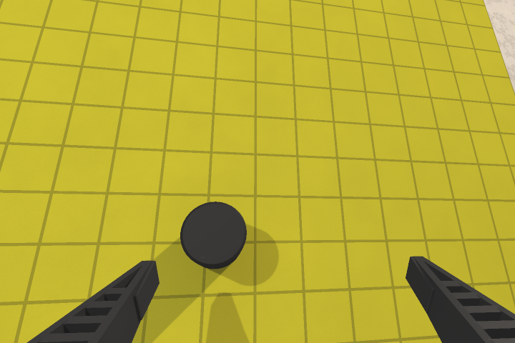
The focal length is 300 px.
How far forward until the jaws are level with the cylinder near (213, 234) (mm)? A rough figure will do.
23

If the gripper were to line up with the cylinder near (213, 234), would it shift left or right?
left

Looking at the gripper, is the spot at (49, 254) off to its left or its right?
left

Check whether the end effector's approach axis comes within 40 millimetres of the spot at (247, 66). Write 1 for yes and 0 for no.
0

I want to point straight at the spot at (404, 4). In my camera view, up or down?
up

which way to nudge the arm for the spot at (404, 4), left or right
right

The spot at (49, 254): how far in front of the fingers, along the direction the hand points (mm)? A rough figure will do.
34

Quick one: depth of the spot at (247, 66) (mm)? A rough figure will do.
225

